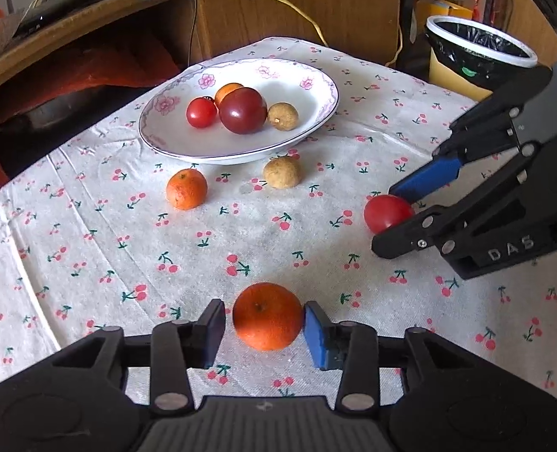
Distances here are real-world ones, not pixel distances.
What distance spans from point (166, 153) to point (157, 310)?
0.369ft

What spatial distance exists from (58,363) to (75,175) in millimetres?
254

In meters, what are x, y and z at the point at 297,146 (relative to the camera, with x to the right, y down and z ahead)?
(0.016, -0.065, 0.254)

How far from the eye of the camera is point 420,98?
0.295 metres

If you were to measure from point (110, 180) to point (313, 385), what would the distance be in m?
0.229

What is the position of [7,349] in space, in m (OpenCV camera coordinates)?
(-0.184, 0.084, 0.144)

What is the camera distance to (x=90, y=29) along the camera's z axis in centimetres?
27.1

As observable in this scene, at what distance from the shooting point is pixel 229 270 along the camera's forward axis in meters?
0.186

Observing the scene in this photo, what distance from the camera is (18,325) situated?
15.7 centimetres

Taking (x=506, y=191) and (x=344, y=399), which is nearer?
(x=344, y=399)

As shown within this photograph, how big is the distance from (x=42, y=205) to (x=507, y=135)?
35.9 centimetres

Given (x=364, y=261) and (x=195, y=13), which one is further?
(x=195, y=13)

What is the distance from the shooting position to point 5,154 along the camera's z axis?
308 mm

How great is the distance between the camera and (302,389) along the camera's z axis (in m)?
0.139

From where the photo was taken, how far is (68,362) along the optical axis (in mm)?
65

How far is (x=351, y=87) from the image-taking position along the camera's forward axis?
0.321m

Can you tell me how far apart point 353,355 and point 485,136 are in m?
0.145

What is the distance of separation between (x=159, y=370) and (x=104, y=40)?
20.75 inches

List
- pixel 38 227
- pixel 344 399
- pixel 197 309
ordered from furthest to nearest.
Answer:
pixel 38 227
pixel 197 309
pixel 344 399

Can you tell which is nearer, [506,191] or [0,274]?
[506,191]

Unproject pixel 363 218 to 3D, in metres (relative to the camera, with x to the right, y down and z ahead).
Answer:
(0.057, -0.005, 0.207)

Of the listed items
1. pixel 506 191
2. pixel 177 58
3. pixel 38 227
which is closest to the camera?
pixel 506 191

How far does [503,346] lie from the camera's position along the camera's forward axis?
136mm
